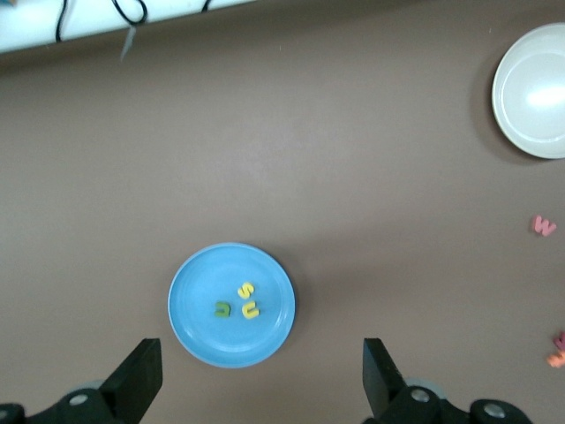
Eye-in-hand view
[request] Test item: indicate whether the blue plate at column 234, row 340 is located left or right of the gripper.
[A] left
[B] right
[reply] A
[request] Would moving the gripper 20 cm in its pointing direction leave it still before the blue plate?
[A] No
[B] Yes
[reply] B
